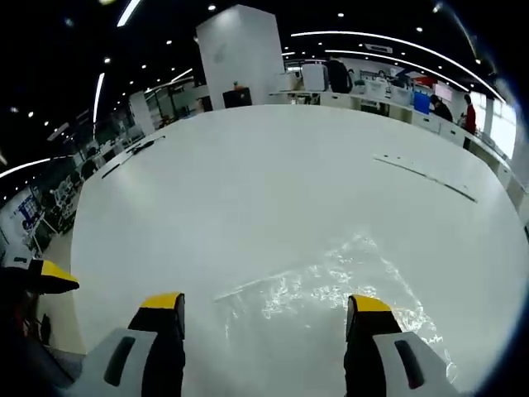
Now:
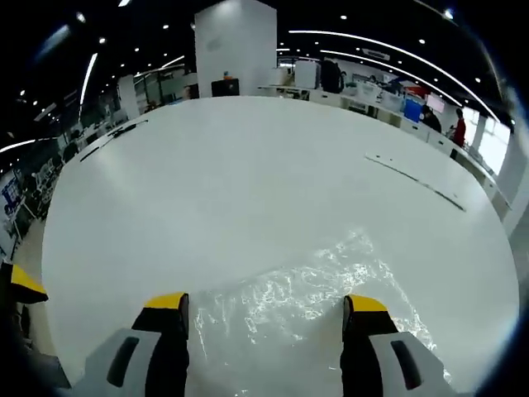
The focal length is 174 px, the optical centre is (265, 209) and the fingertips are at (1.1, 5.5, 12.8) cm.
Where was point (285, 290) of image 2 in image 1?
[294, 291]
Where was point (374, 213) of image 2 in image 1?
[380, 214]
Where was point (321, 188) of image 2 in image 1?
[330, 193]
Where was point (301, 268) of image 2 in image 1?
[308, 269]
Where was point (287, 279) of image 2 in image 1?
[295, 280]
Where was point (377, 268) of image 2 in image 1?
[381, 266]
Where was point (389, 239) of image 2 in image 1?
[394, 237]
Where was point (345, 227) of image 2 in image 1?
[351, 230]
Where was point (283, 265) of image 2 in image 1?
[292, 267]
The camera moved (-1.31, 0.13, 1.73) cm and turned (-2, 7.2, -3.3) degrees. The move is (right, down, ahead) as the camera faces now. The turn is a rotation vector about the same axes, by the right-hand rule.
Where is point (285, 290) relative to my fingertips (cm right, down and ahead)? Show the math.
Same point in image 1: (294, 291)
Lens distortion: small
With the camera's turn undone = (294, 291) rotated by (2, -7.2, 3.3) degrees = (267, 284)
Shift in x = 267 − 285 = -18 px
Pixels from centre = 267 − 265 = 2 px
Depth = (focal length × move right − pixels from centre × move ahead) ÷ shift = (174 × (-1.31) − 2 × 1.73) ÷ (-18) = (-227.94 − 3.46) ÷ (-18) = -231.4 ÷ (-18) = 12.9 cm
Right of the camera ≈ 1.6 cm
Down from the camera ≈ 6.6 cm
Offset = (right, down, depth) − fingertips = (1.6, 6.6, 12.9) − (1.1, 5.5, 12.8) = (0.5, 1.1, 0.1) cm
Is that point where the fingertips would close? yes
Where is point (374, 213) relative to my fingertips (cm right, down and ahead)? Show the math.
Same point in image 1: (380, 214)
Lens distortion: too large to triangulate
Estimated depth ≈ 18.9 cm
Right of the camera ≈ 13.9 cm
Down from the camera ≈ 0.5 cm
Offset = (right, down, depth) − fingertips = (13.9, 0.5, 18.9) − (1.1, 5.5, 12.8) = (12.8, -5.0, 6.1) cm
Is that point where the fingertips would close? no
